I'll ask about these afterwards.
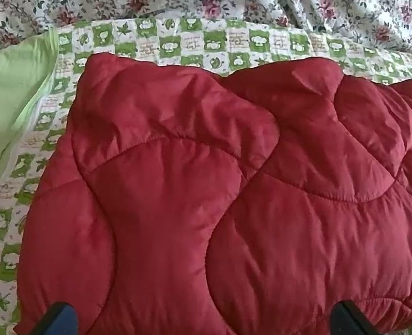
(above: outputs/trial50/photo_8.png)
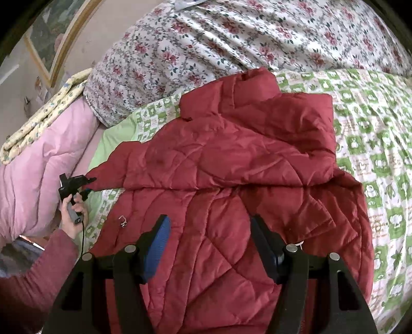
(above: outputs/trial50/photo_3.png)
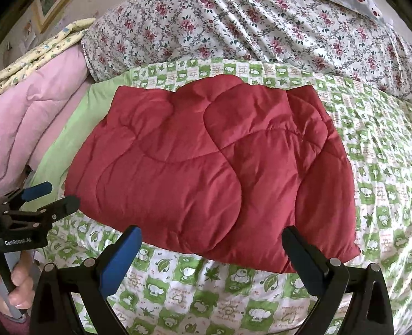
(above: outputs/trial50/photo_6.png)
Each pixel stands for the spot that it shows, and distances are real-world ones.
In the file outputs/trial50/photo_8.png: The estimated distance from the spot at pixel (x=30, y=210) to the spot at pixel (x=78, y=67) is 37.5 cm.
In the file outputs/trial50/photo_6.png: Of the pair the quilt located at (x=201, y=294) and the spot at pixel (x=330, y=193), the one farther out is the quilt located at (x=201, y=294).
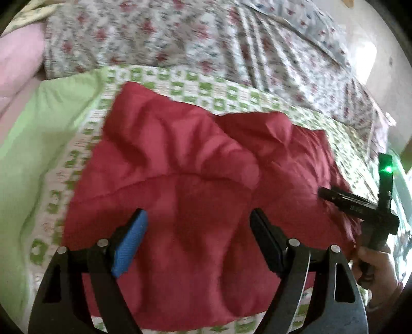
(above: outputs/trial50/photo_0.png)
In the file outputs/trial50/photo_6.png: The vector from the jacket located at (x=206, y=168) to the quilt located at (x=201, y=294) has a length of 17.7 cm.
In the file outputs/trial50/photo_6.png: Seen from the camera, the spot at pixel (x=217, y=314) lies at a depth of 16.0 cm.
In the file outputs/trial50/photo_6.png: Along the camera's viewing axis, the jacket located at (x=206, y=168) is 18.6 cm out.
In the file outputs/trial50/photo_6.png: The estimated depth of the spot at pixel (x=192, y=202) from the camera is 16.8 cm.
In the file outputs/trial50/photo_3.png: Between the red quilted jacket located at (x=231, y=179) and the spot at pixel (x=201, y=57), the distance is 35.9 cm.
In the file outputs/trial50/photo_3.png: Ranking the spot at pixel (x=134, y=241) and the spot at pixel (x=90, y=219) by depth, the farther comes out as the spot at pixel (x=90, y=219).
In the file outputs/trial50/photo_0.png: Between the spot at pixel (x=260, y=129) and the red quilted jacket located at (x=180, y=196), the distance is 15.8 cm.
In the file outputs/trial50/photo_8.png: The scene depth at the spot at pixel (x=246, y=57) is 50.6 cm.
